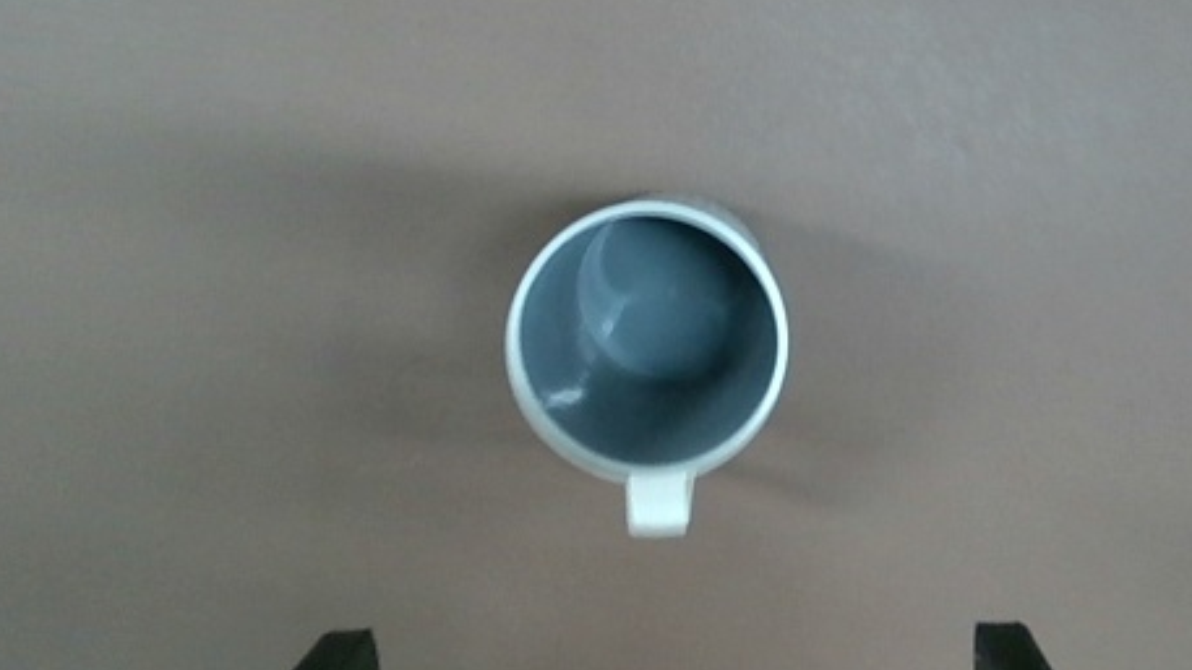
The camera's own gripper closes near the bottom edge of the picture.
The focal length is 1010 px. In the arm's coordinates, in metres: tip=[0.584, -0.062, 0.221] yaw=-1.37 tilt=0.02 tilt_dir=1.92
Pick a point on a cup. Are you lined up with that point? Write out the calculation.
Cup: at (650, 342)
Spot straight below the gripper: (719, 381)
Error right in the picture ≈ -0.025 m
Error up in the picture ≈ 0.010 m
Picture right, in the arm's axes = (cos(yaw), sin(yaw)) = (cos(-1.37), sin(-1.37)) = (0.199, -0.980)
Picture up, in the arm's axes = (-sin(yaw), cos(yaw)) = (0.980, 0.199)
Move = error right × picture right + error up × picture up = -0.025 × (0.199, -0.980) + 0.010 × (0.980, 0.199) = (0.005, 0.026) m
Goal = tip + move = (0.584, -0.062) + (0.005, 0.026) = (0.589, -0.036) m
Distance to move = √(0.005² + 0.026²) = 0.026 m
Lined up (within 0.02 m)? 0.026 ≥ 0.02, so no
